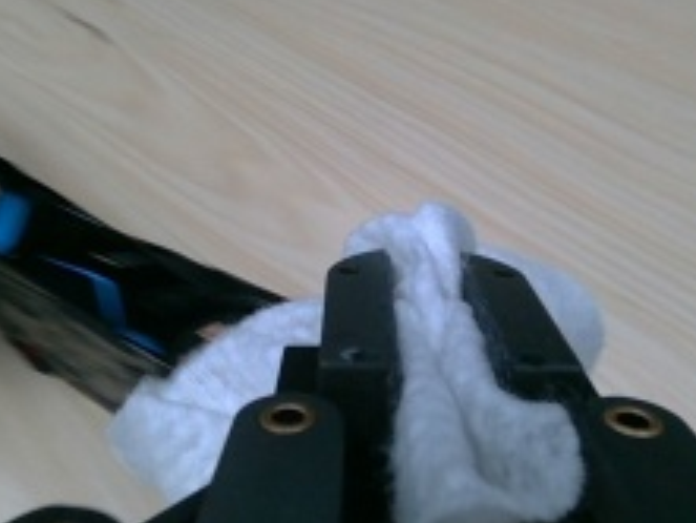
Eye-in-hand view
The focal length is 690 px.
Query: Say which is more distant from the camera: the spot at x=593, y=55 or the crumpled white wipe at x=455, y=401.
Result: The spot at x=593, y=55
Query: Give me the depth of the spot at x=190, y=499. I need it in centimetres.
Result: Around 6.9 cm
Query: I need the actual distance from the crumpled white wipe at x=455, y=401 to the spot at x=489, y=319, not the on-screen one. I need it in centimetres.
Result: Around 1.3 cm
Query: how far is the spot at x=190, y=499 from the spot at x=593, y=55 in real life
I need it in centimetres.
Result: Around 29.3 cm
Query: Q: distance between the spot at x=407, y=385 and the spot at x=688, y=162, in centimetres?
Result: Around 21.5 cm
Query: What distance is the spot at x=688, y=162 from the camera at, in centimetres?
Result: Around 25.3 cm
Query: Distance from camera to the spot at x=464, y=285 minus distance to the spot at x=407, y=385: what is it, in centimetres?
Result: Around 2.2 cm
